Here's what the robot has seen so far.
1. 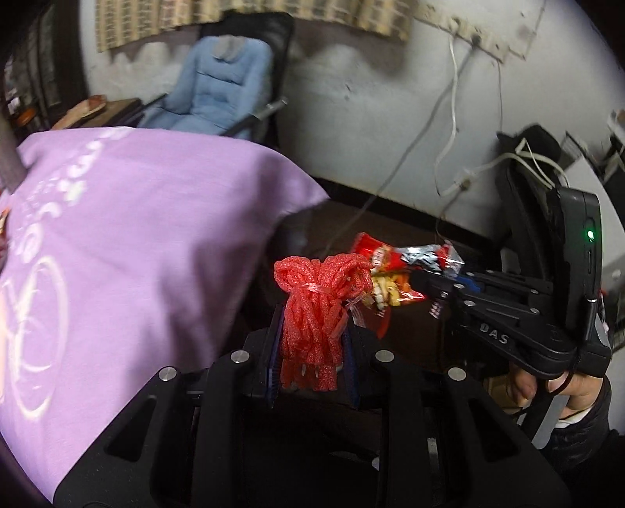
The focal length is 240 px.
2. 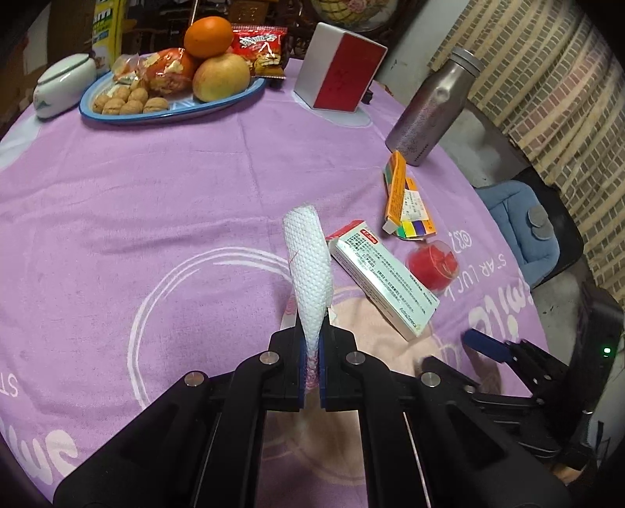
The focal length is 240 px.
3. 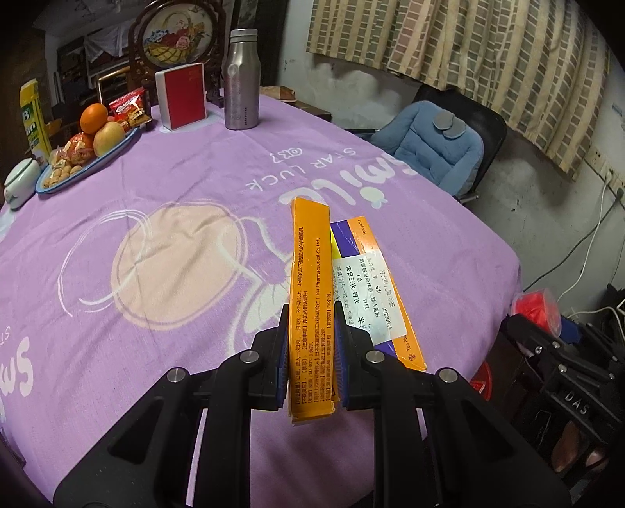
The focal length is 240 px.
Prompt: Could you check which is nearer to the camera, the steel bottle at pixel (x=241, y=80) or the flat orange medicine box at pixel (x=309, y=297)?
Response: The flat orange medicine box.

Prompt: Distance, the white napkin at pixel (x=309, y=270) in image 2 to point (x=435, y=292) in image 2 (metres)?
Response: 0.172 meters.

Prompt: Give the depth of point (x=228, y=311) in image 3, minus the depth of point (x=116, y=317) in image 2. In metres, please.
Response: 0.063 meters.

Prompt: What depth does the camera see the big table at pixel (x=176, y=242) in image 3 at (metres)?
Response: 0.219 meters.

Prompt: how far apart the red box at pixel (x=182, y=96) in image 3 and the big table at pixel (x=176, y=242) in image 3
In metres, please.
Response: 0.386 meters.

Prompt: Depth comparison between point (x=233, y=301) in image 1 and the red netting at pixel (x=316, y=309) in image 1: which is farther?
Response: Point (x=233, y=301) in image 1.

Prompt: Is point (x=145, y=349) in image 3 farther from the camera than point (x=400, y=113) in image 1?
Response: No.

